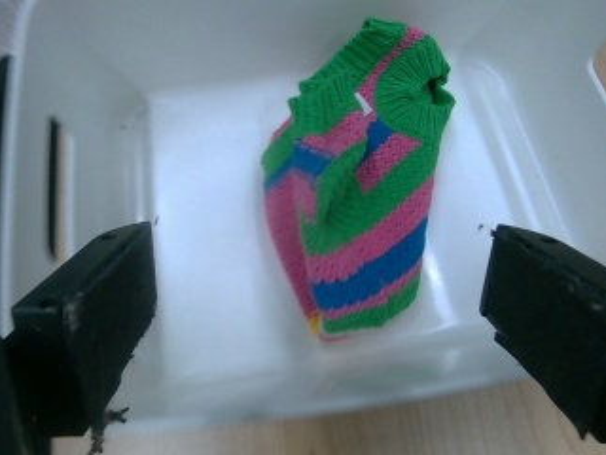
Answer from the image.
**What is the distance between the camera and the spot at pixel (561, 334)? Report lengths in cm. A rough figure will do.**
around 7 centimetres

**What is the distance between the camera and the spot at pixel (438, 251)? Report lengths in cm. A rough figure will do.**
around 24 centimetres

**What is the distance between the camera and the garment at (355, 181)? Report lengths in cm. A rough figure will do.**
around 21 centimetres

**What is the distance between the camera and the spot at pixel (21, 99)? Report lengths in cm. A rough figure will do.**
around 17 centimetres

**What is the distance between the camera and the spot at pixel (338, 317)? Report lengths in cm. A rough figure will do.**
around 20 centimetres

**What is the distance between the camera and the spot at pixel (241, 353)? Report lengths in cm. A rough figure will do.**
around 21 centimetres

